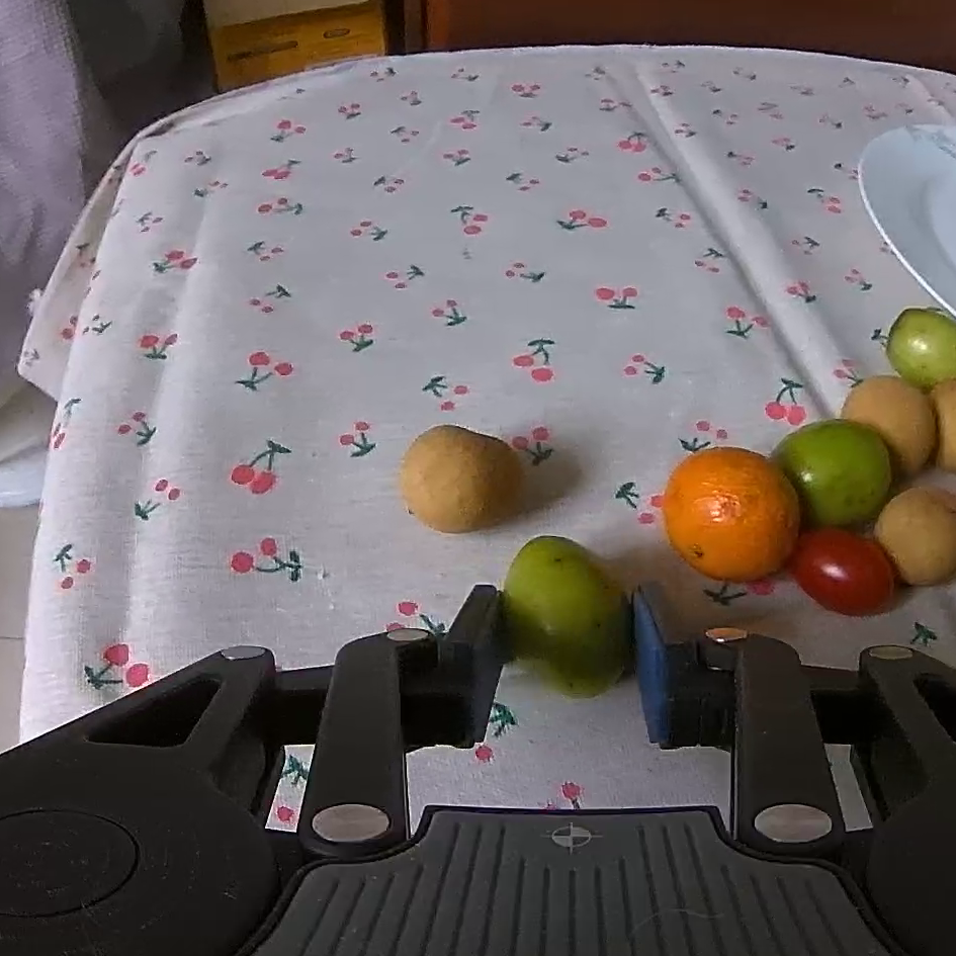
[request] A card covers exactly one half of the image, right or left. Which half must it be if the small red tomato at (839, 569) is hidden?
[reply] right
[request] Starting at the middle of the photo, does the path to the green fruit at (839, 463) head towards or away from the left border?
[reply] away from
